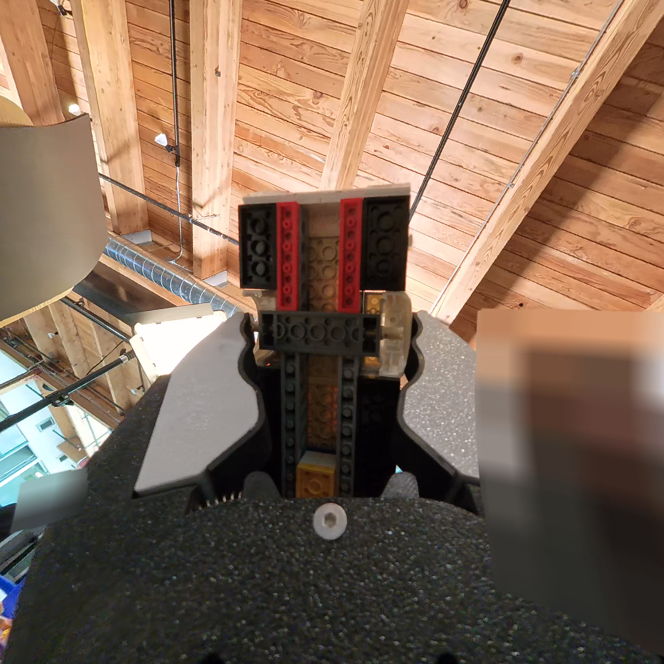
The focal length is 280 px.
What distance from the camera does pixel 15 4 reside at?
8.860 ft

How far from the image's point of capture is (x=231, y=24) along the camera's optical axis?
210.4 cm

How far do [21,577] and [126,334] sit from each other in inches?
153.49

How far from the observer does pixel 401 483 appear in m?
0.06

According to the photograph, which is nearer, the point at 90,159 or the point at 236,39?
the point at 90,159

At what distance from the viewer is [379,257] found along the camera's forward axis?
0.341 ft

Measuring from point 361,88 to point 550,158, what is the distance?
1.18 metres

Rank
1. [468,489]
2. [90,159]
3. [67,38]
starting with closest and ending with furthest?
[468,489] < [90,159] < [67,38]

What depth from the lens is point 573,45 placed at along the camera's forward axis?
5.118 feet

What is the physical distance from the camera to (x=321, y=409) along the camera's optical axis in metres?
0.12

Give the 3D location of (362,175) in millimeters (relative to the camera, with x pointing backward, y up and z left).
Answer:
(-2315, 1300, -257)

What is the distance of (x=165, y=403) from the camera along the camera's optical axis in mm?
78

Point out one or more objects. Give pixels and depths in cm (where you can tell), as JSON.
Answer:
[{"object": "toy-brick vehicle", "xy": [323, 258], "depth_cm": 11.2}, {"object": "clear wheel", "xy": [393, 335]}, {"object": "dark cross brick", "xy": [316, 332], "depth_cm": 10.9}, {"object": "metal duct", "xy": [162, 273], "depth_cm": 275.1}, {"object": "lamp shade", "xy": [43, 215], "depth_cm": 49.8}]

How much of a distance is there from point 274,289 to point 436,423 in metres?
0.08

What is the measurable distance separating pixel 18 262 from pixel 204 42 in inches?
99.07

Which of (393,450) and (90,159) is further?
(90,159)

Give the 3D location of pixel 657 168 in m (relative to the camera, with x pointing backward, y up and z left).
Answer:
(-1.637, 0.962, -1.914)

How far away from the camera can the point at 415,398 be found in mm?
79
